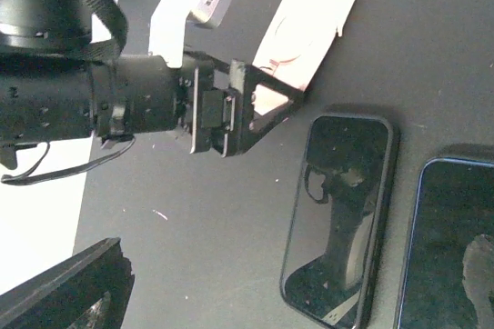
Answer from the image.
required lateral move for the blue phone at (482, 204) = right
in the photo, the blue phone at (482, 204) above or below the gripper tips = above
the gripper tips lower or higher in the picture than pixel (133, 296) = higher
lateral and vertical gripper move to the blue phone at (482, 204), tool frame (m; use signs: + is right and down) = [0.10, 0.05]
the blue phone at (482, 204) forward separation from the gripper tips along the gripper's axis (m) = 0.08
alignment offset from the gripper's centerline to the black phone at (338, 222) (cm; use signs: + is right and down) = [3, 9]
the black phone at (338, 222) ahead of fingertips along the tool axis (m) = 0.13
